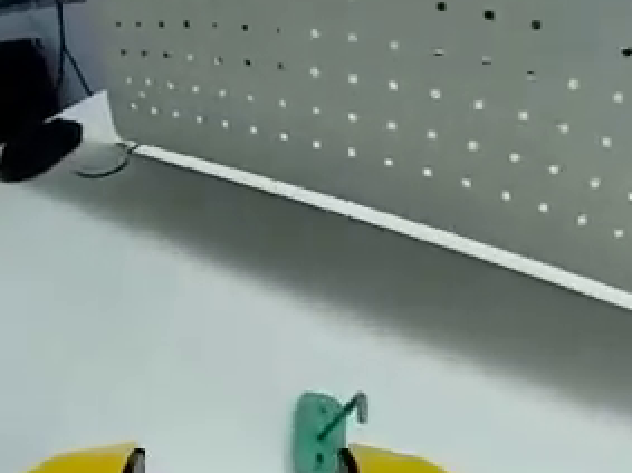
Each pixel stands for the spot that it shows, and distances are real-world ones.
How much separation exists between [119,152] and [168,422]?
294mm

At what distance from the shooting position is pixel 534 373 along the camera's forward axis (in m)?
0.227

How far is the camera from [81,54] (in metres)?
2.025

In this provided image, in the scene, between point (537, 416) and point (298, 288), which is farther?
point (298, 288)

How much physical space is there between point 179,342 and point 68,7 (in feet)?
7.600

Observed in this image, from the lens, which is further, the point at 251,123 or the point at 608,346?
the point at 251,123

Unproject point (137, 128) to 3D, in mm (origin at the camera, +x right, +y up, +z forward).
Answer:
(-160, 99, 399)

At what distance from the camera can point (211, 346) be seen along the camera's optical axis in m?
0.243

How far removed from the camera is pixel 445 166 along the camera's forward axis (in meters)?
0.279

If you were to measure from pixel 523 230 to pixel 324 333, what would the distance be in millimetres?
138

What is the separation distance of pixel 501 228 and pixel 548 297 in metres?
0.053

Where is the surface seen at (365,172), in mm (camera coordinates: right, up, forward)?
(33, 42, 311)

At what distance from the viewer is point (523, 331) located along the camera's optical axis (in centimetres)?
25.1

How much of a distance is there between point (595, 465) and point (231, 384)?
190 mm

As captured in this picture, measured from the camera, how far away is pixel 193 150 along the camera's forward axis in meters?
0.379

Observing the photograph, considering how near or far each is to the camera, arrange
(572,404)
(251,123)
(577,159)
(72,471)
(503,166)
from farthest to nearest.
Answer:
(251,123) > (503,166) > (577,159) > (572,404) > (72,471)

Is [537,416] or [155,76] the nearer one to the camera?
[537,416]

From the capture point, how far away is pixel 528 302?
0.269 meters

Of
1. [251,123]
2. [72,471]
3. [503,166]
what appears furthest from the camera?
[251,123]

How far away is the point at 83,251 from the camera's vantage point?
30.5 centimetres

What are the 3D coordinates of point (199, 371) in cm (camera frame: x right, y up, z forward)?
(-5.8, -7.0, 23.1)

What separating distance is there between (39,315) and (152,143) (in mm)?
199

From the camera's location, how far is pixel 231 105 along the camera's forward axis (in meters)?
0.333
